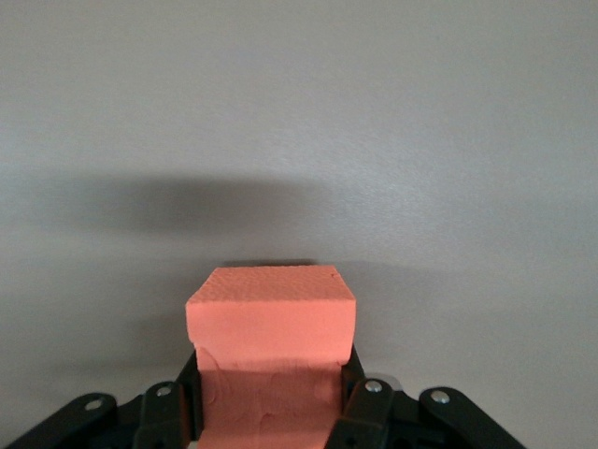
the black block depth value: Not in view
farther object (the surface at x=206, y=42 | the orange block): The surface at x=206, y=42
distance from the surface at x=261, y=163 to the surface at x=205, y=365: 108 millimetres
